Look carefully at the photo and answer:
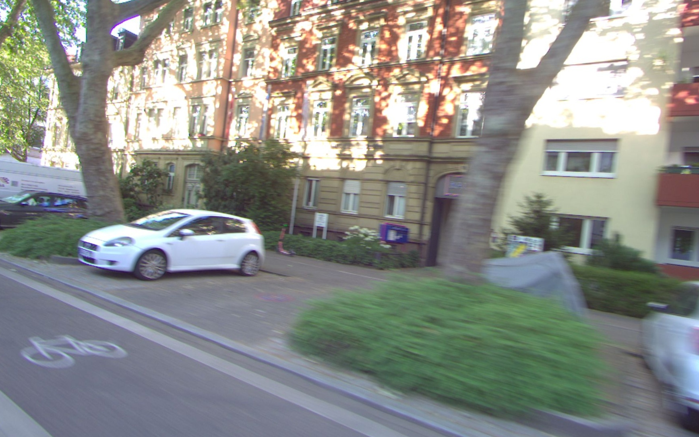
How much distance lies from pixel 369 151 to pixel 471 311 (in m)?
15.0

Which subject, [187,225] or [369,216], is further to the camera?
[369,216]

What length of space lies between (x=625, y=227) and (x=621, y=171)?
1.89 m

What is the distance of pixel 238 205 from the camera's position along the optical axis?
63.0ft

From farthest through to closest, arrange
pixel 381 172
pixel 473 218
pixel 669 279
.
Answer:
1. pixel 381 172
2. pixel 669 279
3. pixel 473 218

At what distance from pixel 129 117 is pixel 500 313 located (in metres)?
34.3

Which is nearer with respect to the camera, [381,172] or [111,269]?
[111,269]

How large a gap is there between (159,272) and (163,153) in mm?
21621

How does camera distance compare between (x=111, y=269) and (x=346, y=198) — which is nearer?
(x=111, y=269)

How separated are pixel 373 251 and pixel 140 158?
21.8m

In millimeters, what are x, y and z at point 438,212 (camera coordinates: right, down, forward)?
(4122, -244, 18133)

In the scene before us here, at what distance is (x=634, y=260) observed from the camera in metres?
10.9

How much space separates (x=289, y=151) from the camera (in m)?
18.1

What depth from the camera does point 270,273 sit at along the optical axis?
11.3 meters

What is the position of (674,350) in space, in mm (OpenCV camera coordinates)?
(3665, 1428, 4284)

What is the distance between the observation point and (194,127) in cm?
2635

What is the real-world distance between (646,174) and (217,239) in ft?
45.4

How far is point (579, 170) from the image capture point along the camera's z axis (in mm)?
14628

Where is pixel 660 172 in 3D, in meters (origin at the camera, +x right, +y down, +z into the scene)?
(10.24, -1.46, 12.71)

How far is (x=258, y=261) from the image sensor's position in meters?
10.3

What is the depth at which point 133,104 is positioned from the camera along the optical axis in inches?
1238

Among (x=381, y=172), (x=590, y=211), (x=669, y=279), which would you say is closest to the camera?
(x=669, y=279)

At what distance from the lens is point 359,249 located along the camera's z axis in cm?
1500
